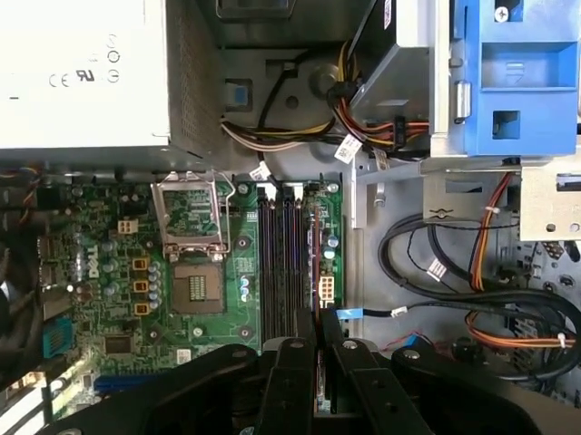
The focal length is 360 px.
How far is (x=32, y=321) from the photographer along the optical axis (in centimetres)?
23.3

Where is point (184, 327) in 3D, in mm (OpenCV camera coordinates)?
(-88, 87, 294)

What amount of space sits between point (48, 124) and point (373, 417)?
0.511 feet

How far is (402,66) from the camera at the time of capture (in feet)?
0.539

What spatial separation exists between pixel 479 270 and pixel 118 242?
275 millimetres

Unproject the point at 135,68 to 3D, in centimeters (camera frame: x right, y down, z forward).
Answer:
(-6.2, -6.1, 14.2)

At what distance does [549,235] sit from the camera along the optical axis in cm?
14.8

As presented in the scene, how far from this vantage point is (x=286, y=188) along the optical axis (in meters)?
0.273

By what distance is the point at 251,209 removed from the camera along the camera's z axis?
0.947ft

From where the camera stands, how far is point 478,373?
9.7cm

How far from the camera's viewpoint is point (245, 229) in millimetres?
289

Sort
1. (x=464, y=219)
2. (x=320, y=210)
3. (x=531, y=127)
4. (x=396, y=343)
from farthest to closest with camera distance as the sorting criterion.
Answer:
(x=396, y=343) > (x=320, y=210) > (x=464, y=219) > (x=531, y=127)

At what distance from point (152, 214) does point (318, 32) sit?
0.611 ft

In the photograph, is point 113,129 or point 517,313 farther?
point 517,313

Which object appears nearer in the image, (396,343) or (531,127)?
(531,127)

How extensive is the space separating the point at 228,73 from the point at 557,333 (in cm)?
30.8

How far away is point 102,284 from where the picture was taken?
28.9 centimetres

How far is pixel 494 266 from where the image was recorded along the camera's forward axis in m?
0.308

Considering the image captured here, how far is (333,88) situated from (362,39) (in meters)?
0.034

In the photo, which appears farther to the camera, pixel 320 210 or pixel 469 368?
pixel 320 210

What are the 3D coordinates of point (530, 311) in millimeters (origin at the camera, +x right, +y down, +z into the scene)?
(185, 69, 274)

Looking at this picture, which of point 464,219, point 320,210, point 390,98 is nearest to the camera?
point 390,98

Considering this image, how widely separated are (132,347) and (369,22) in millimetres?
291
